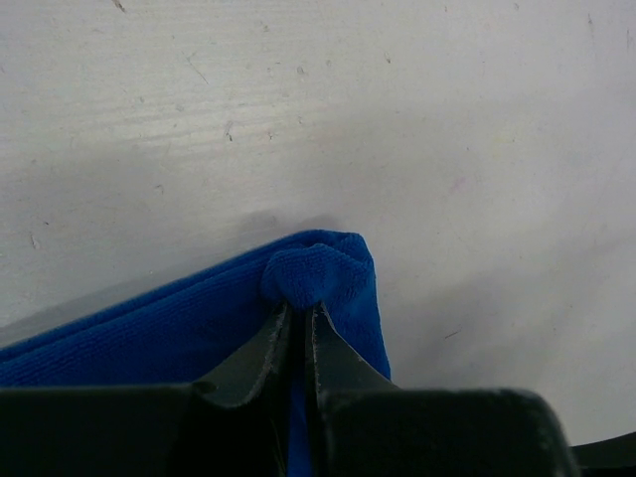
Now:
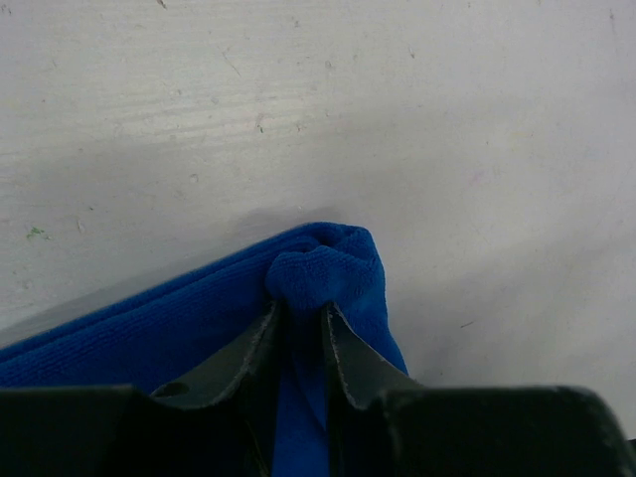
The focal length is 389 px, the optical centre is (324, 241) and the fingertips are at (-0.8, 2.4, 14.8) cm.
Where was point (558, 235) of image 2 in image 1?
[542, 240]
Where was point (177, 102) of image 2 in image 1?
[139, 110]
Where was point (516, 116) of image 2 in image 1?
[496, 122]
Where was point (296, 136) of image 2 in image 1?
[268, 144]
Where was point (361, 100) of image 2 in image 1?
[335, 107]
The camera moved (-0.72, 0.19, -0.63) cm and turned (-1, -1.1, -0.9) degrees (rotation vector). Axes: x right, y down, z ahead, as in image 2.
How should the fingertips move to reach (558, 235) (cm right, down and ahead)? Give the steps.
In image 1: (542, 240)
Lens distortion: small
With the camera's turn undone = (542, 240) rotated by (1, 1.1, 0.9) degrees = (552, 237)
Shift in x = 552 - 558 = -6 px, too small to triangulate
Depth: about 24.6 cm
Right of the camera: about 15.0 cm
Down from the camera: about -0.4 cm
From the fingertips = (right, down, depth) - fingertips = (15.0, -0.4, 24.6) - (-0.8, 2.4, 14.8) = (15.8, -2.8, 9.8) cm
Between the fingers? no
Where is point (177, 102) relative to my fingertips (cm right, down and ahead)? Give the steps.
In image 1: (139, 110)
Lens distortion: small
With the camera's turn undone = (139, 110) rotated by (1, 1.1, 0.9) degrees = (149, 101)
Shift in x = 149 - 177 = -28 px
Pixels from centre = 149 - 324 = -175 px
Depth = (focal length * move right - pixels from centre * move ahead) / shift = (389 * (-0.72) - (-175) * (-0.63)) / (-28) = (-280.08 - 110.25) / (-28) = -390.33 / (-28) = 13.9 cm
Right of the camera = (x - centre x) * depth / focal length = (177 - 324) * 13.9 / 389 = -5.3 cm
Down from the camera = (y - centre y) * depth / focal length = (102 - 241) * 13.9 / 389 = -5.0 cm
From the fingertips = (right, down, depth) - fingertips = (-5.3, -5.0, 13.9) - (-0.8, 2.4, 14.8) = (-4.5, -7.4, -0.9) cm
Between the fingers? no
